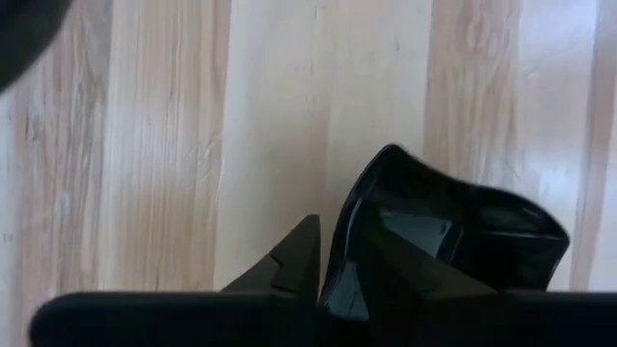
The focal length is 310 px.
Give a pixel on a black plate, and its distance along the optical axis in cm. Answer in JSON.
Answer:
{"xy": [453, 236], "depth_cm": 11.9}

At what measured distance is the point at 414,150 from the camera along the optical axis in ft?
0.461

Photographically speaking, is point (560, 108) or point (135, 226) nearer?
point (135, 226)

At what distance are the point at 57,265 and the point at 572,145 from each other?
0.237 m

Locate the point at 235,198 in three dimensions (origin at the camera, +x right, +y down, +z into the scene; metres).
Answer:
(-0.031, 0.009, 0.128)

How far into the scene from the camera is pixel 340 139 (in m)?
0.134

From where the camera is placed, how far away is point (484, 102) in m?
0.146

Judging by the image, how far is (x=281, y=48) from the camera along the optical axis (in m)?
0.128

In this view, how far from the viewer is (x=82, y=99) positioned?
0.116m

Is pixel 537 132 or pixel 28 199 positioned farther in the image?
pixel 537 132

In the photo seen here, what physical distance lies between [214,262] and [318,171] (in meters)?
0.057

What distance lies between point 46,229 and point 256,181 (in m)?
0.080

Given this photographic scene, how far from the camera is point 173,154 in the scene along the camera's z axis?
0.402ft

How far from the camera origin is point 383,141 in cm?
13.8

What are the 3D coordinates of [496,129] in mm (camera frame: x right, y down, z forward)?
(88, -22, 147)

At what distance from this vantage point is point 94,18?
11.5cm

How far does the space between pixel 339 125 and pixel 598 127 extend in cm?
13.7
